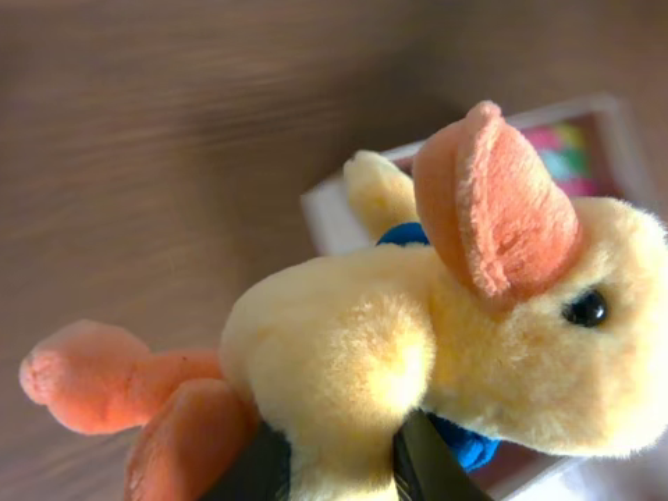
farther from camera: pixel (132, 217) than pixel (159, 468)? Yes.
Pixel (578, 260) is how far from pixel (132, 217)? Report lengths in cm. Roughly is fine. Around 25 cm.
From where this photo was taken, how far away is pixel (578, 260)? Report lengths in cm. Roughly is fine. Around 8 cm.
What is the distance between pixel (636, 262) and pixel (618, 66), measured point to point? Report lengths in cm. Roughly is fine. Around 44 cm.
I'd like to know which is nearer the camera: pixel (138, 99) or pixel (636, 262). Pixel (636, 262).
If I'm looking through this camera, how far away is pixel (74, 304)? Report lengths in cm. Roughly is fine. Around 26 cm.
